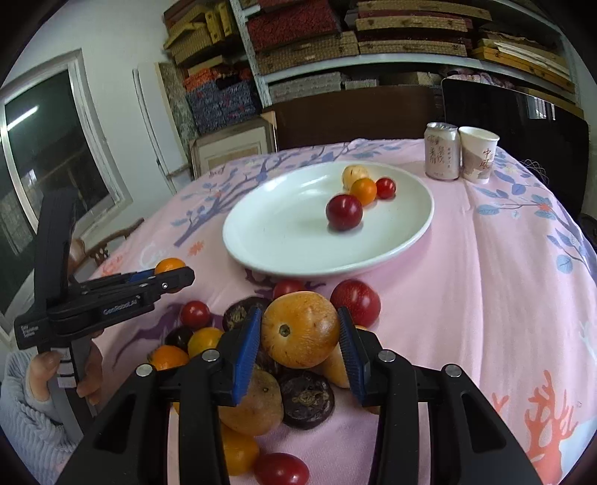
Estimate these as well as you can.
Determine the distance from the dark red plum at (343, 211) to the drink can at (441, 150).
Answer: Approx. 21.6 centimetres.
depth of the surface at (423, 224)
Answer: Approx. 19.3 centimetres.
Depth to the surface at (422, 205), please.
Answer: Approx. 23.2 centimetres.
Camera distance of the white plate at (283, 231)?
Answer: Approx. 28.7 centimetres.
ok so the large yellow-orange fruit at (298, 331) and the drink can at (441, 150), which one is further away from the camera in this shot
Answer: The drink can.
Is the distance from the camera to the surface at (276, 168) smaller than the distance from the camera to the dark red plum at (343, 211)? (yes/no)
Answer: No.
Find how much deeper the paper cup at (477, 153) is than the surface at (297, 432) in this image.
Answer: Approx. 13.3 centimetres.
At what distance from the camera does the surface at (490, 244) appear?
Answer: Approx. 18.4 centimetres.
